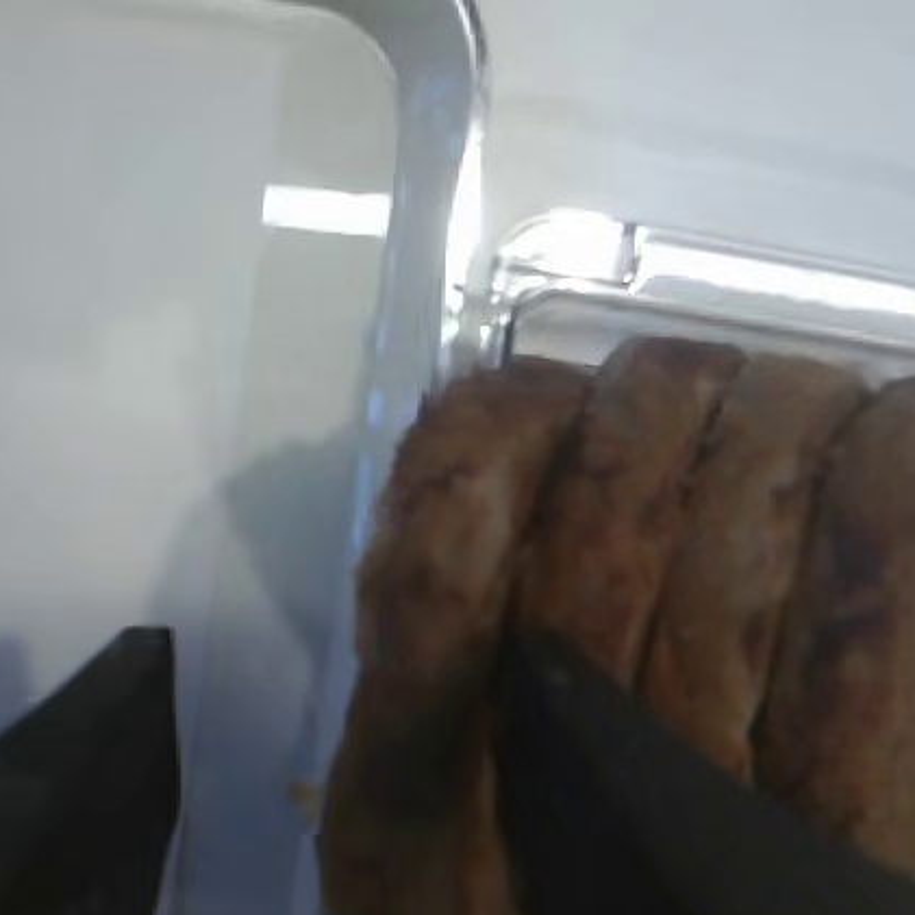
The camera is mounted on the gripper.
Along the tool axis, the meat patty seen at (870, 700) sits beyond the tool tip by 1.4cm.
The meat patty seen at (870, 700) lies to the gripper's right.
